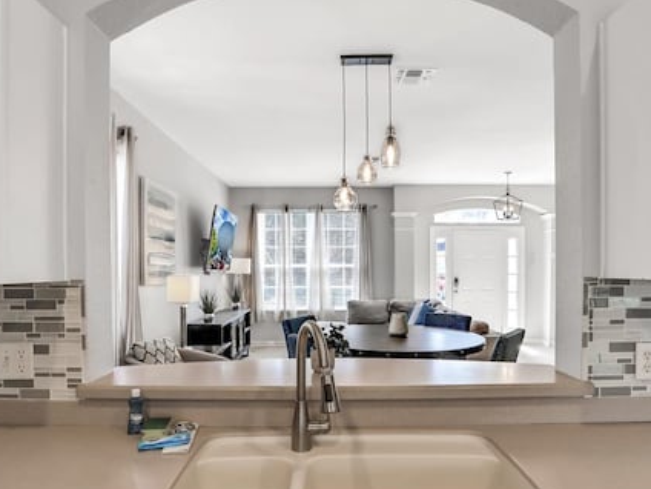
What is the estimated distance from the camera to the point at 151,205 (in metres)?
4.37

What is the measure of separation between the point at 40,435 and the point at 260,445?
61cm

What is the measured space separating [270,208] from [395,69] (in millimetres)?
4697

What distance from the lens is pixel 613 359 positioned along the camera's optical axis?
148 cm

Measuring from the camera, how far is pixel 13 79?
1207 mm

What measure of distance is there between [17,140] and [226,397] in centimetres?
85

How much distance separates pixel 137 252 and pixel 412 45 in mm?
2543

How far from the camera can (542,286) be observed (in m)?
7.88

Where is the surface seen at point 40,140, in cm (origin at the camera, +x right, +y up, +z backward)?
(-73, 26, -132)

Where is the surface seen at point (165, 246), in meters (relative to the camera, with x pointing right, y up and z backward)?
(-1.51, -0.03, -4.78)

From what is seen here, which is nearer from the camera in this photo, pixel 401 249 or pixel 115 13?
pixel 115 13

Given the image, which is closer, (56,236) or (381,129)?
(56,236)

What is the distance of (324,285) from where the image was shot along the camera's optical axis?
777cm

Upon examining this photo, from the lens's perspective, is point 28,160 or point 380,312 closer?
point 28,160

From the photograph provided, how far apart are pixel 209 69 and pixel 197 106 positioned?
793 millimetres

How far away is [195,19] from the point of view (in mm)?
2723

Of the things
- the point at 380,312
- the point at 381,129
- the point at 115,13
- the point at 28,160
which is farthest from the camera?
the point at 380,312

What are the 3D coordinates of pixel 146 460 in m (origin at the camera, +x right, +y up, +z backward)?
(-0.43, -0.52, -1.21)

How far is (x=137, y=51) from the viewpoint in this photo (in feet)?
10.2

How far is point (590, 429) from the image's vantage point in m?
1.42

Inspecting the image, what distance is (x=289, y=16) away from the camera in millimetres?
2713

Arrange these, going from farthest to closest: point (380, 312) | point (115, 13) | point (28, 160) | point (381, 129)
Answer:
point (380, 312), point (381, 129), point (115, 13), point (28, 160)

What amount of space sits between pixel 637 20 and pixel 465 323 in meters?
3.85
